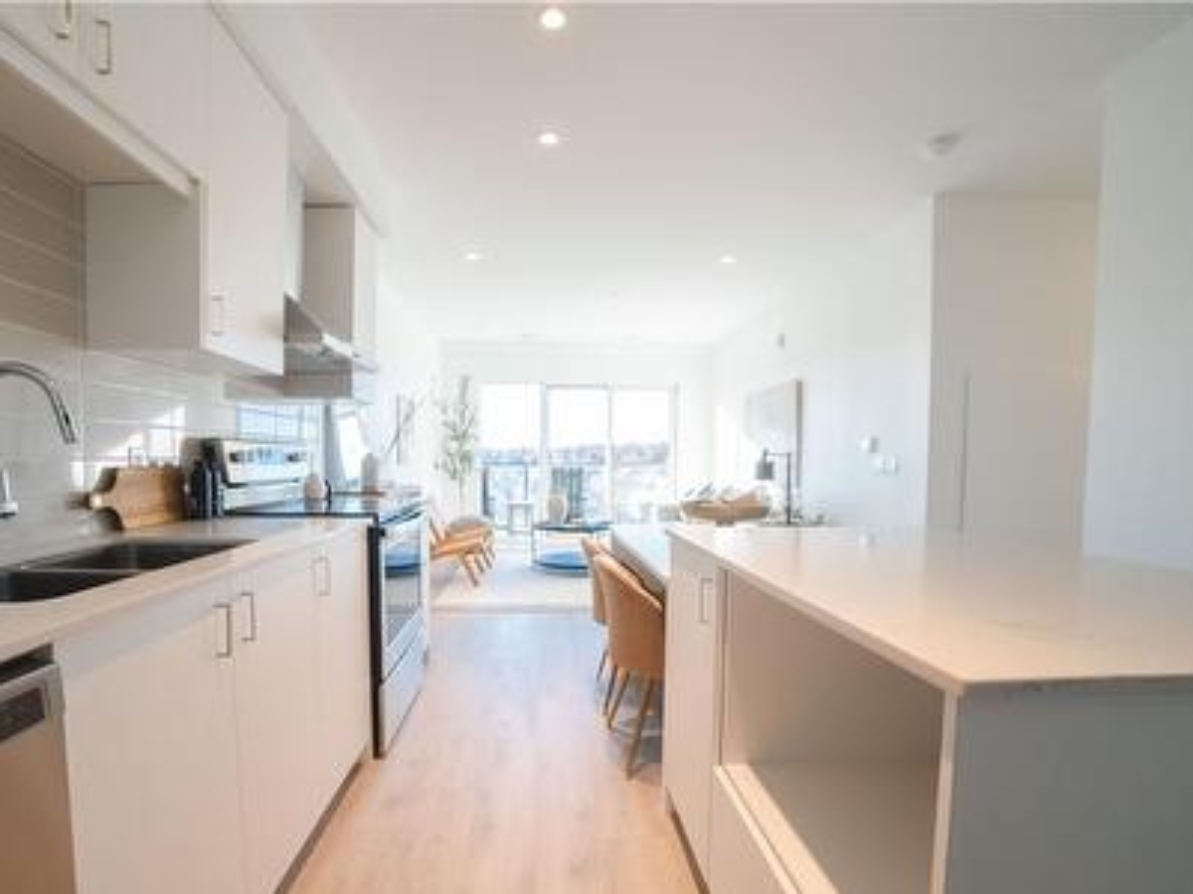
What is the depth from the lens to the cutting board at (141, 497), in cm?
189.6
